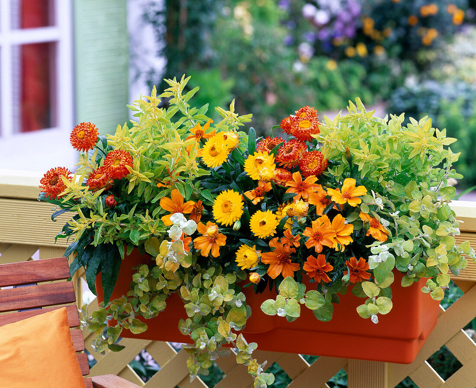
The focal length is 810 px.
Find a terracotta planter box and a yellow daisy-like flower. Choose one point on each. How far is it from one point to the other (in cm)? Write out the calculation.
Terracotta planter box: pixel (308, 329), depth ≈ 132.0 cm
Yellow daisy-like flower: pixel (228, 207), depth ≈ 123.6 cm
Offset across the image ≈ 24.0 cm
Depth offset = 132.0 - 123.6 = 8.4 cm
Straight-line distance = √(offset across the image² + depth offset²) = √(24.0² + 8.4²) = 25.4 cm
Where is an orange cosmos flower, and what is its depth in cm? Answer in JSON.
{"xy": [348, 193], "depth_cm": 120.5}
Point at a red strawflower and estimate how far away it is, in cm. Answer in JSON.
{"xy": [54, 181], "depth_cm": 128.5}
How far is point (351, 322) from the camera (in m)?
1.296
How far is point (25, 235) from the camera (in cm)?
163.3
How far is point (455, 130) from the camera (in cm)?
464.3
